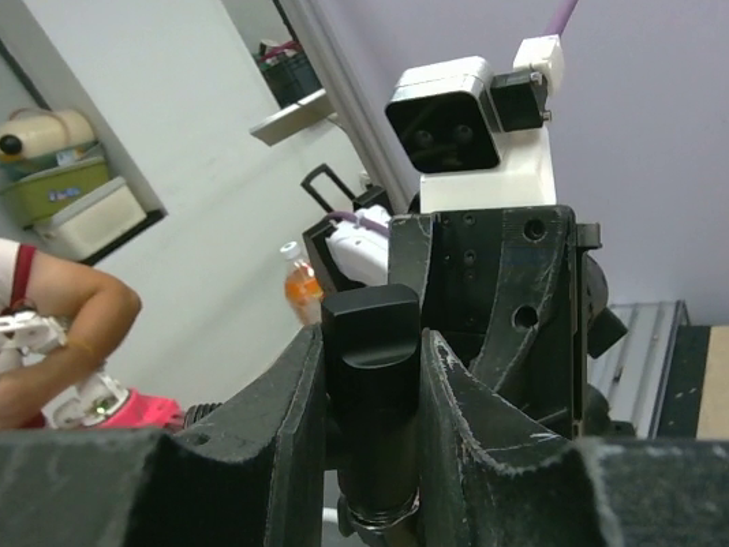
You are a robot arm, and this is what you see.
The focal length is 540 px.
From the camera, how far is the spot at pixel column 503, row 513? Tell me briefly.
Estimated at 0.05 metres.
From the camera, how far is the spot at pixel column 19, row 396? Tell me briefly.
Estimated at 0.88 metres.
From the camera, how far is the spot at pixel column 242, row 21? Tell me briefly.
Estimated at 2.80 metres.
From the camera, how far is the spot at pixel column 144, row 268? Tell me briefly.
Estimated at 2.32 metres.
